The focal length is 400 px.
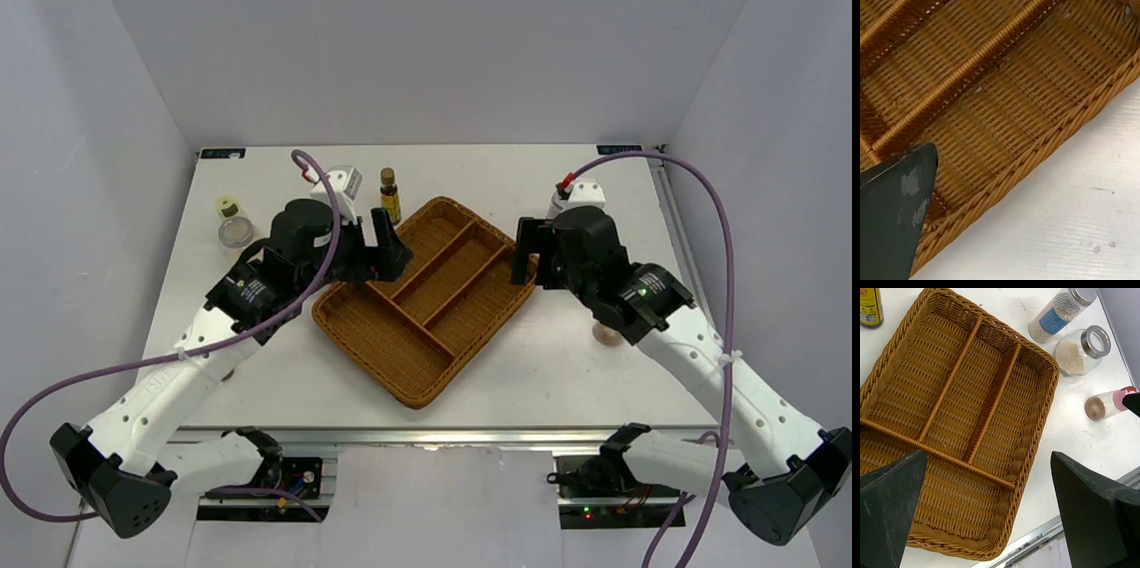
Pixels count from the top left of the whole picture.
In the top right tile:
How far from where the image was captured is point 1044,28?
0.376 m

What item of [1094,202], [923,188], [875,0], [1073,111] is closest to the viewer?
[923,188]

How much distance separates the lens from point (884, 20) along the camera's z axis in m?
0.369

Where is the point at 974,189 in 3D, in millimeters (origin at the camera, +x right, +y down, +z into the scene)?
(-23, 48, 397)

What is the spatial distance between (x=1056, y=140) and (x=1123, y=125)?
3.24 inches

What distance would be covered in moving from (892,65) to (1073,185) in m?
0.221

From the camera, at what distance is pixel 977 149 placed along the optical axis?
0.396 metres

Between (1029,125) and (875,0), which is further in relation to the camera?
(875,0)

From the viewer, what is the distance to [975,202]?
0.342 m

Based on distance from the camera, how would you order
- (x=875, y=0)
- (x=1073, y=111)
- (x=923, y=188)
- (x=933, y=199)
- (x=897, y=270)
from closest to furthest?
(x=897, y=270), (x=923, y=188), (x=1073, y=111), (x=933, y=199), (x=875, y=0)

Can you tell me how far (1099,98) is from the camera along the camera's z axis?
309mm

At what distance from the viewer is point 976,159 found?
39.7 centimetres

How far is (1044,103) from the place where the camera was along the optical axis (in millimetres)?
376

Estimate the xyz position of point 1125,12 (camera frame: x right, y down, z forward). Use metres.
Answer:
(0.116, -0.119, 0.353)

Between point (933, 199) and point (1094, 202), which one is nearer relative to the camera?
point (1094, 202)

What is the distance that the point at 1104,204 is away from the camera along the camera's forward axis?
36.8 cm

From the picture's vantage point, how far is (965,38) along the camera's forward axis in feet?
1.312

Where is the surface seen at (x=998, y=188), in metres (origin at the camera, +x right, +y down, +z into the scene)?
(0.000, 0.039, 0.334)

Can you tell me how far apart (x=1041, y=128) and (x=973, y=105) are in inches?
2.85

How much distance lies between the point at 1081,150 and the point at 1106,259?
0.339 ft

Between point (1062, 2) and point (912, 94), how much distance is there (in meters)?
0.175

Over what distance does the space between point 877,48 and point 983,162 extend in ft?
0.492

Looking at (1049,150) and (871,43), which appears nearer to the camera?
(1049,150)
